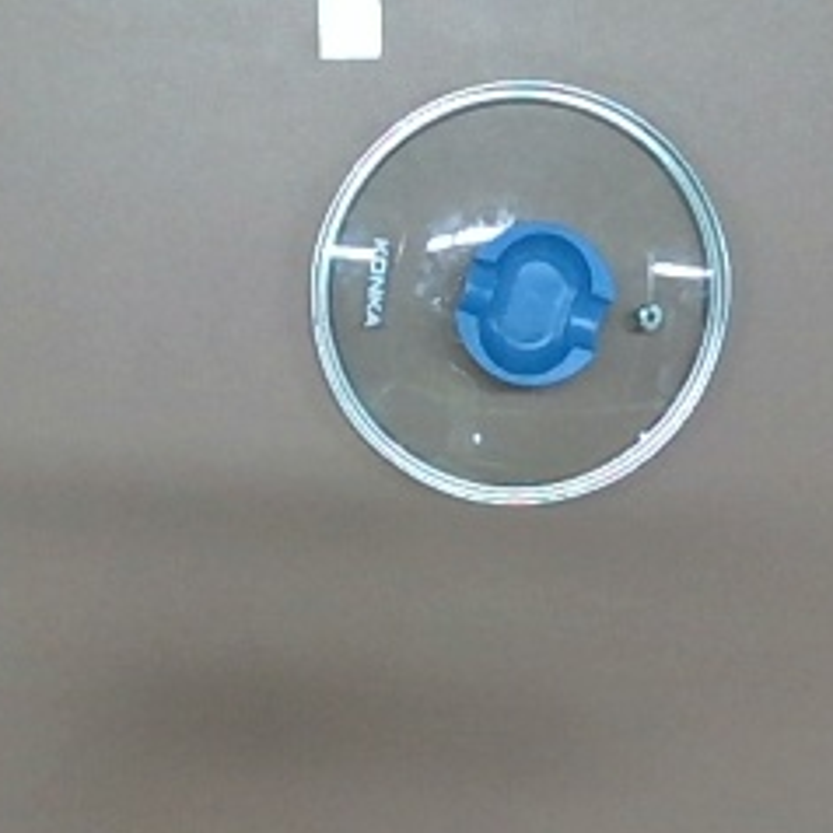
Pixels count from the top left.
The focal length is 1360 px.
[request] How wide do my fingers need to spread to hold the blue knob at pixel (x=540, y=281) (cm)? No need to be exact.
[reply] Around 5 cm
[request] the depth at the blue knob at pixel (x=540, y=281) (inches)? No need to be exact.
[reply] Around 20 in
